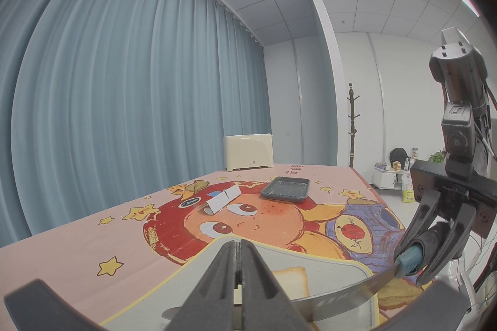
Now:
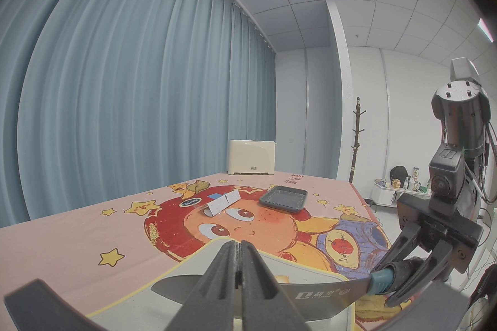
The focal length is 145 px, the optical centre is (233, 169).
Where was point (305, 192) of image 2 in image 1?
[308, 181]
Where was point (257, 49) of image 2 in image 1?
[244, 45]
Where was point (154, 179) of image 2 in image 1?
[154, 184]
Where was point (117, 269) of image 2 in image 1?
[116, 278]
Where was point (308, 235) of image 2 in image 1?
[316, 224]
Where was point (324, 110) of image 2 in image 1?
[317, 99]
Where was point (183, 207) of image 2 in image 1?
[183, 207]
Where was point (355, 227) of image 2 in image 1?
[363, 211]
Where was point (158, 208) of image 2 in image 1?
[157, 211]
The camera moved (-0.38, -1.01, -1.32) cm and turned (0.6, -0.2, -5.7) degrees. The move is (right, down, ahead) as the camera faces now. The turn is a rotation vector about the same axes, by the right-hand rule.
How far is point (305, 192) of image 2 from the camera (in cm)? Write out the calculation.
In image 1: (308, 181)
Lens distortion: too large to triangulate
Depth by eye ≈ 41.3 cm
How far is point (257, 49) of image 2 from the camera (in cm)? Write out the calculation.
In image 1: (244, 45)
Lens distortion: too large to triangulate
Depth by eye ≈ 183.4 cm
